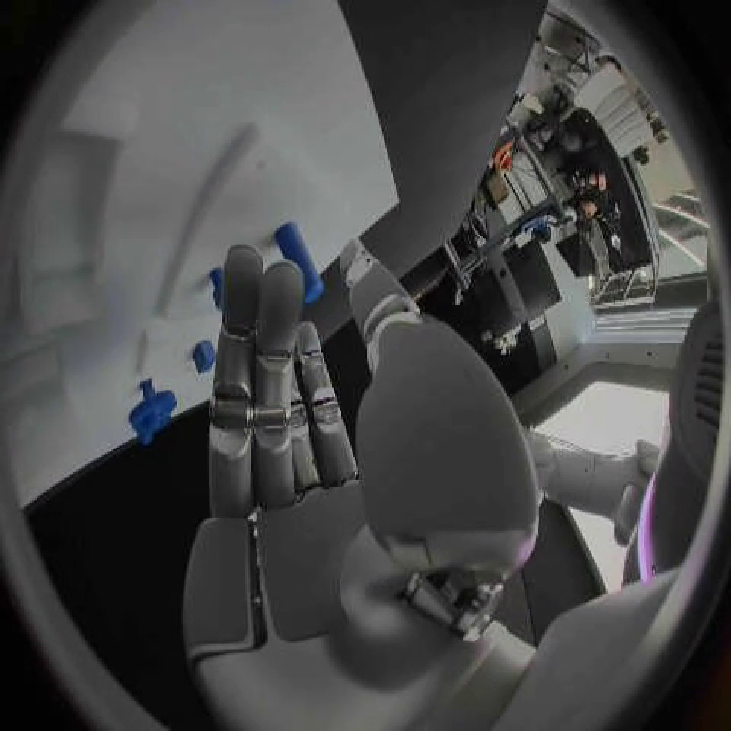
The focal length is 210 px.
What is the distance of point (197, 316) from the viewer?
4.86 inches

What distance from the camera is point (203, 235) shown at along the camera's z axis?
7.7 centimetres

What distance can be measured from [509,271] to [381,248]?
3.043ft

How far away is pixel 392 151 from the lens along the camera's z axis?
121 mm

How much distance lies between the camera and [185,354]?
14.8 cm

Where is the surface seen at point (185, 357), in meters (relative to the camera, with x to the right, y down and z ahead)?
(-0.164, -0.005, 0.151)

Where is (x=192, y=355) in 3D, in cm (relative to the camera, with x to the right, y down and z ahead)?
(-16.1, -0.7, 15.9)

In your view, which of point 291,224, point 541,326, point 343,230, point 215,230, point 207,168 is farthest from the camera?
point 541,326

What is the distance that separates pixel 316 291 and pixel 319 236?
0.208ft

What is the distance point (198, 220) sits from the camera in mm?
70

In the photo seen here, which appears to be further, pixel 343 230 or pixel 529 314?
pixel 529 314

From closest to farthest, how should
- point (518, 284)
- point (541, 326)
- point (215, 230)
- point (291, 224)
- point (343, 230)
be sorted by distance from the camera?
point (215, 230)
point (291, 224)
point (343, 230)
point (518, 284)
point (541, 326)

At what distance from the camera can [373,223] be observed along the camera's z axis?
20.1 cm

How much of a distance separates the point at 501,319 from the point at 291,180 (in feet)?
3.920

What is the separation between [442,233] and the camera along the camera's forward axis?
1.351 ft

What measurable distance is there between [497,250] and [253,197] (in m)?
1.120

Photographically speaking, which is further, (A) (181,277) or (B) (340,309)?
(B) (340,309)

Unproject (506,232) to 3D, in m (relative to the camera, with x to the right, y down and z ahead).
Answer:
(0.699, -0.504, 0.750)

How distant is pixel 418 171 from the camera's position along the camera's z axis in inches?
6.26

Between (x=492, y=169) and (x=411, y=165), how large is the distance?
111.6 cm

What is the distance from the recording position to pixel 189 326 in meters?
0.126

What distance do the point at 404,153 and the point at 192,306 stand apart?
18.4cm

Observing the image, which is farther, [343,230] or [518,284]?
[518,284]
